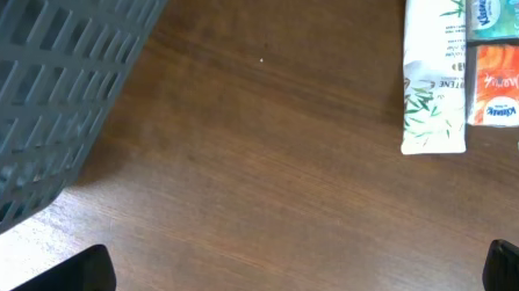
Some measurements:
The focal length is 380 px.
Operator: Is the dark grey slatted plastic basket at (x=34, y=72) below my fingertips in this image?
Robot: No
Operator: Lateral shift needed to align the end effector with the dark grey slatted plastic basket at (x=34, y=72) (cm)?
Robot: Left by 16.0 centimeters
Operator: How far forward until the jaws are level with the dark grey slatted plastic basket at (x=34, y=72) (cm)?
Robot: 14.4 centimeters
